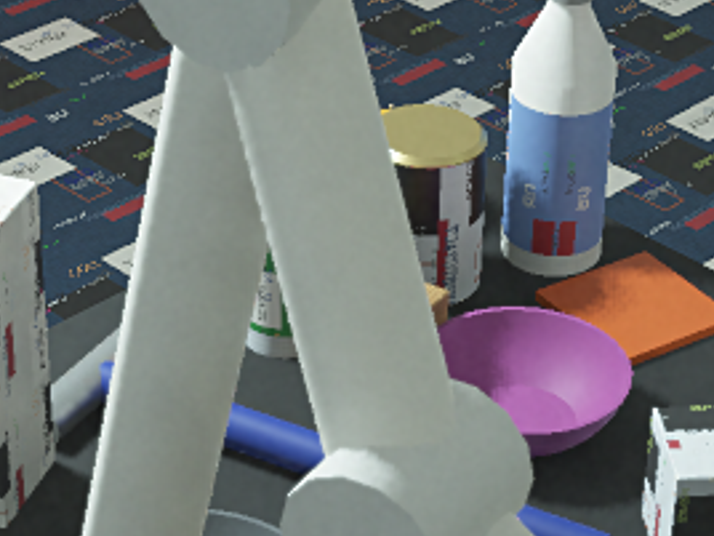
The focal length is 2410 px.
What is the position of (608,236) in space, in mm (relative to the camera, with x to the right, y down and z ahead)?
(165, -21, 1580)

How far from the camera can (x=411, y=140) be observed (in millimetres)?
1459

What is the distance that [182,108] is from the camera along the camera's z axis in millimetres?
792

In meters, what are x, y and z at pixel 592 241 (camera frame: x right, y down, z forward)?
(0.150, -0.017, 1.536)

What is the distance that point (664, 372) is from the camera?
145.1cm

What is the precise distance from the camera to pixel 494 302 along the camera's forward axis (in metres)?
1.51

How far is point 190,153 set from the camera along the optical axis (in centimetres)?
79.8

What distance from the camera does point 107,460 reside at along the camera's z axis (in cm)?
89.5

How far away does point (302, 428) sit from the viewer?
1.36 meters

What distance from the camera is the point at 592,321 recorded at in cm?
148.3

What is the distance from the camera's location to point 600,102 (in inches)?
58.20

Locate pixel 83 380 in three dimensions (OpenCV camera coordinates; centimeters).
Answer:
(-15.5, 6.4, 139.0)
